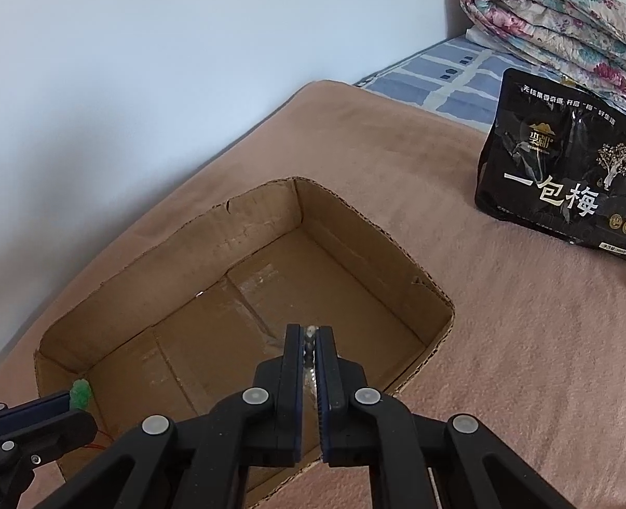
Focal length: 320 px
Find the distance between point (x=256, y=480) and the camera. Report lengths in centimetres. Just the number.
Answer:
16.7
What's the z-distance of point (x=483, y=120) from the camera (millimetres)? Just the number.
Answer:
416
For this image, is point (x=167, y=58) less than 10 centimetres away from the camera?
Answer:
no
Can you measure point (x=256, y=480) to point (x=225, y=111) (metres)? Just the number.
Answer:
0.400
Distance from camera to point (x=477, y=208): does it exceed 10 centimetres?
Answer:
yes
